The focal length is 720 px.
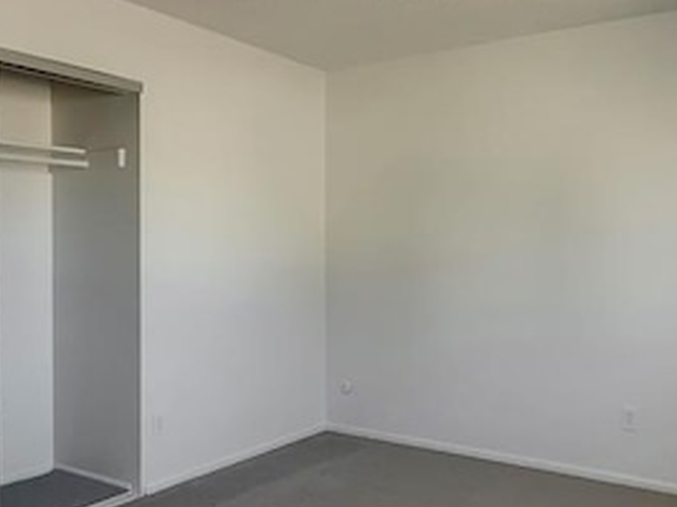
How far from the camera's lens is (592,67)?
14.0ft

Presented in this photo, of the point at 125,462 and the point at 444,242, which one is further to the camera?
the point at 444,242

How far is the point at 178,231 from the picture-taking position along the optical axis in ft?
13.7

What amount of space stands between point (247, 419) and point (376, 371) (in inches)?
40.1

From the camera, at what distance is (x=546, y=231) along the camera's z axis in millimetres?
4387

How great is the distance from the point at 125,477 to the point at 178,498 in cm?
36

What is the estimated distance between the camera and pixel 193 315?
14.0 feet

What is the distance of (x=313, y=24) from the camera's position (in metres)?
4.28

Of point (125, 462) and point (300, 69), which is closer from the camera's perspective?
point (125, 462)

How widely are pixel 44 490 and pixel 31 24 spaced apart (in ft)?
7.97

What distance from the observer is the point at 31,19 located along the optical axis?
347 centimetres

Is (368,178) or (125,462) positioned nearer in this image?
(125,462)

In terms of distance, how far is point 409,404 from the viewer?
4.92 m

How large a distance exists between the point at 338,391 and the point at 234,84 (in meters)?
2.27

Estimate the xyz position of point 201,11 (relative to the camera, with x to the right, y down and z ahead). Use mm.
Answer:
(-731, -1280, 4070)

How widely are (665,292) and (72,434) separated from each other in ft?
11.6

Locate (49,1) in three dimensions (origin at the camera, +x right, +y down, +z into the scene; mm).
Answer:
(-1341, -1151, 3541)

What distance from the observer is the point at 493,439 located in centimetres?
455

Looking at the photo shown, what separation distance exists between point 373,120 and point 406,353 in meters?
1.66

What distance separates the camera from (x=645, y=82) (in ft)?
13.4

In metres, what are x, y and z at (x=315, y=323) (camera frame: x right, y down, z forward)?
(-0.16, 0.54, 5.30)
